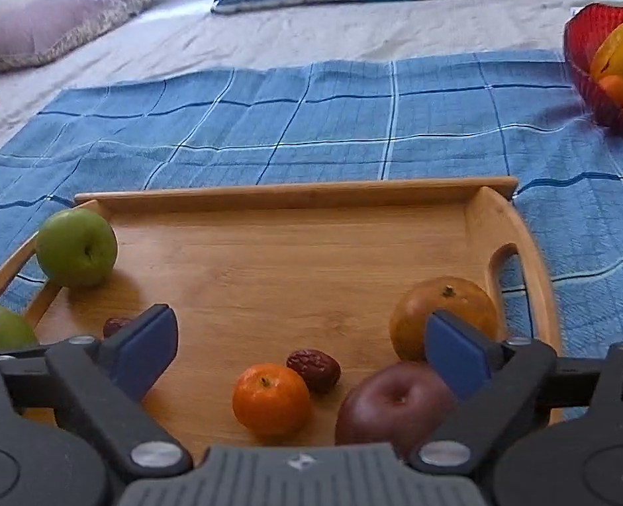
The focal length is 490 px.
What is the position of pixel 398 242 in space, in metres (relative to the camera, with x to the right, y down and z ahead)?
(0.059, -0.007, 0.333)

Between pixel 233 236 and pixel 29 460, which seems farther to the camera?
pixel 233 236

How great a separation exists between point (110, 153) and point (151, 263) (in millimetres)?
206

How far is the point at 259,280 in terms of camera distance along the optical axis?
325 mm

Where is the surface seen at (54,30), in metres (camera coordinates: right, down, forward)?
(-0.715, -0.597, 1.134)

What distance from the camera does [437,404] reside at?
18.2 cm

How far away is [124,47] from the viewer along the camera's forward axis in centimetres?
100.9

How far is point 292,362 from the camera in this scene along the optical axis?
24.6cm

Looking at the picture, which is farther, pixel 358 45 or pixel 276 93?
pixel 358 45

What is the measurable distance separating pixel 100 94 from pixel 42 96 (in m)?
0.251

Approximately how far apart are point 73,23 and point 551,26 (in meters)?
1.236

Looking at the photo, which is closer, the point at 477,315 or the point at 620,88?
the point at 477,315

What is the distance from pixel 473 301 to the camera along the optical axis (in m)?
0.222

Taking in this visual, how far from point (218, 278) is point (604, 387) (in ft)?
0.931

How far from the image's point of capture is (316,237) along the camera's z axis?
1.150ft

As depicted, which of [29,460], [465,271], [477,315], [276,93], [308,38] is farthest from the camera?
[308,38]

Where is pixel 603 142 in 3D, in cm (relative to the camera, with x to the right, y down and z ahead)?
(27.1, -9.5, 39.2)

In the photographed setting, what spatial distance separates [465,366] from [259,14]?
110.4cm

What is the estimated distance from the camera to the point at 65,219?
315mm

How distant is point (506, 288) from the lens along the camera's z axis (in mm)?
290

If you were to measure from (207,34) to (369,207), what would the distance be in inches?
30.84

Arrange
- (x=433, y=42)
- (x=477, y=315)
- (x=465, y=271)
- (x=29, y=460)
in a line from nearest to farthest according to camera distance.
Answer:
1. (x=29, y=460)
2. (x=477, y=315)
3. (x=465, y=271)
4. (x=433, y=42)

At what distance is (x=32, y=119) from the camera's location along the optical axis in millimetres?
624
